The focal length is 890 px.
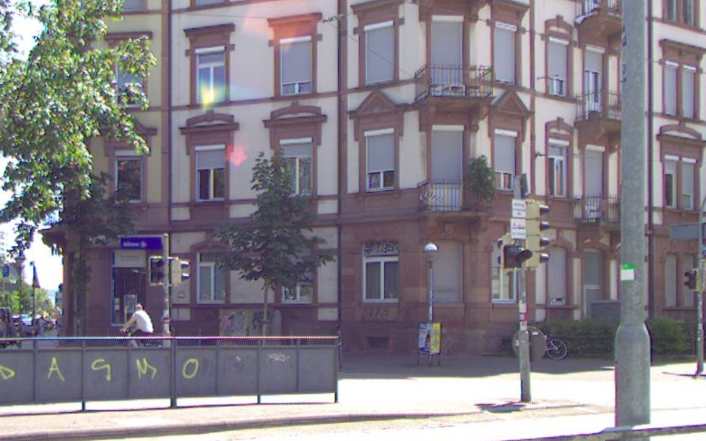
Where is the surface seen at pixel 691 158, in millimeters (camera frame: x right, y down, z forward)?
(13503, -2334, 39956)

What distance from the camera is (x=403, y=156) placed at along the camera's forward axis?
103 ft

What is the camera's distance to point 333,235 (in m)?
32.5

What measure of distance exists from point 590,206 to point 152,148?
16764mm

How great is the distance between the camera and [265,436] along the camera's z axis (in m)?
10.3

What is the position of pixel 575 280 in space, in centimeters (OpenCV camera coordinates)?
(805, 219, 3509)

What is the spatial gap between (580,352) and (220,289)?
1258 cm

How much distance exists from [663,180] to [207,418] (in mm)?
31636

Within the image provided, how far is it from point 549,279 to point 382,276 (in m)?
6.54

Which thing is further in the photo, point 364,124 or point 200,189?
point 200,189

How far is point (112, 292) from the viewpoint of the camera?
41.0 meters

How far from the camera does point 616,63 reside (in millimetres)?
3484

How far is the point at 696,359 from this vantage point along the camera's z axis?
29.7 meters

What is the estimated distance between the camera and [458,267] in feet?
103

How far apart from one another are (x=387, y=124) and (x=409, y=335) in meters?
7.02

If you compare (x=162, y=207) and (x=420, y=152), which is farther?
(x=162, y=207)

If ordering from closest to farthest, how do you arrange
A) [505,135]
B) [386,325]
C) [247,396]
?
[247,396] → [386,325] → [505,135]

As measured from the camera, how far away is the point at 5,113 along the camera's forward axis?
1793cm

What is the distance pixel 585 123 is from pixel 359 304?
35.3ft

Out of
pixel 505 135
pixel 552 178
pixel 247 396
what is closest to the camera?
pixel 247 396

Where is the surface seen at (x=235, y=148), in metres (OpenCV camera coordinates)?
(-4.44, -2.62, 33.50)

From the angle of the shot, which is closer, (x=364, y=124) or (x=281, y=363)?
(x=281, y=363)

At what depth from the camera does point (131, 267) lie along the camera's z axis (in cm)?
4120
